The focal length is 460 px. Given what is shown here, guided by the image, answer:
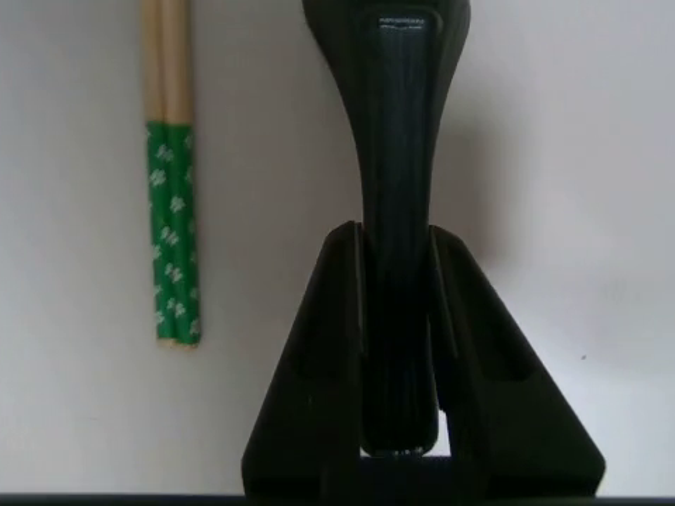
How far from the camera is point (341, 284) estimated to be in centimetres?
10.1

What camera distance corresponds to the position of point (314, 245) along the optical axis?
0.523 feet

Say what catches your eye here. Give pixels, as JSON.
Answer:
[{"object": "black utensil", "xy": [390, 114]}]

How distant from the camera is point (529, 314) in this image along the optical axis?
16.1 centimetres

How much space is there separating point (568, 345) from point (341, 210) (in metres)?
0.096

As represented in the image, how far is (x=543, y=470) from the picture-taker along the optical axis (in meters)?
0.063

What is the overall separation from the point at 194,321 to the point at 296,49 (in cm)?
9.9

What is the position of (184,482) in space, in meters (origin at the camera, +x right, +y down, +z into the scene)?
(-0.064, 0.096, 0.195)

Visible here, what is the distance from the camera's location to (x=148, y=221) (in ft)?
0.534

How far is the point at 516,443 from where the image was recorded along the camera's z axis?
0.068 metres

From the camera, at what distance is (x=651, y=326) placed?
16.0 cm

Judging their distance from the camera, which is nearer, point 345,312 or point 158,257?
point 345,312

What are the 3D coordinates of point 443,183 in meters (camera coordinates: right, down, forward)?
(0.035, -0.023, 0.150)

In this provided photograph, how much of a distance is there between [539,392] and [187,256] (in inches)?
4.84

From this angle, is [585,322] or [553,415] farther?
[585,322]

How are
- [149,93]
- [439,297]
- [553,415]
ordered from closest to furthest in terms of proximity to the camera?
1. [553,415]
2. [439,297]
3. [149,93]

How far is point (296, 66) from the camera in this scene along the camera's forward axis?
0.143m
